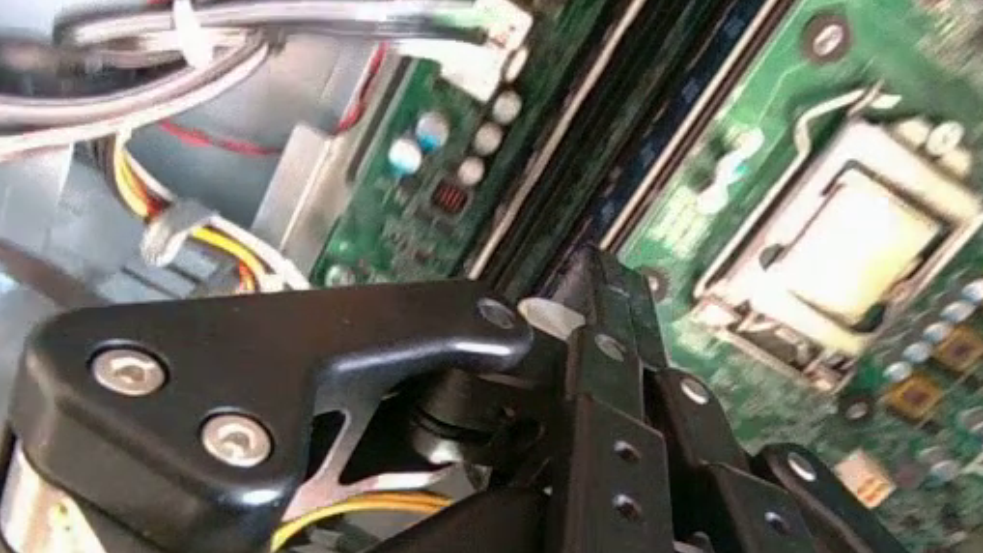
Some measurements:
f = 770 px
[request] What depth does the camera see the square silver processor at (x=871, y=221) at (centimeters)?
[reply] 19.4 cm
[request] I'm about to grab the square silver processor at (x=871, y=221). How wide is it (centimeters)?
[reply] 6.6 cm
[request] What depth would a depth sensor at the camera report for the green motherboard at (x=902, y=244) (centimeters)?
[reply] 19.7 cm
